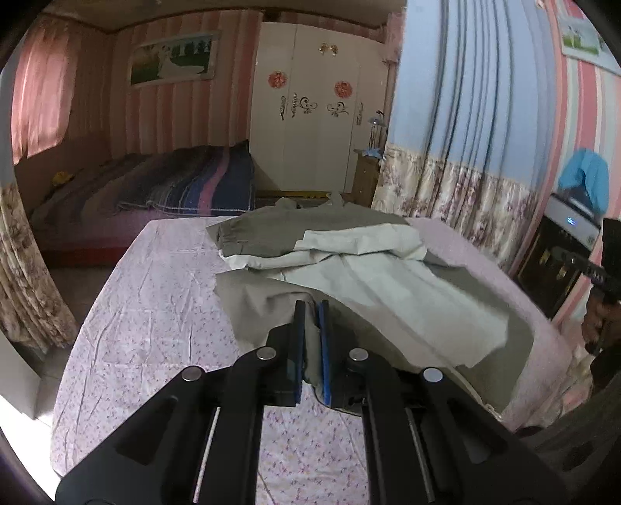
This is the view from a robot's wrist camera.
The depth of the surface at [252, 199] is 1473 millimeters.
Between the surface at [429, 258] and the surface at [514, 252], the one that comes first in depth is the surface at [429, 258].
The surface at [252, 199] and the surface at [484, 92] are 1394 millimeters apart.
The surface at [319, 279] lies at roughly 449 millimeters from the camera.
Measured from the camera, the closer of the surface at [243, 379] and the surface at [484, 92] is the surface at [243, 379].
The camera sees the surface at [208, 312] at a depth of 368 millimeters.
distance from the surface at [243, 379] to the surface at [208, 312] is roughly 347 millimeters
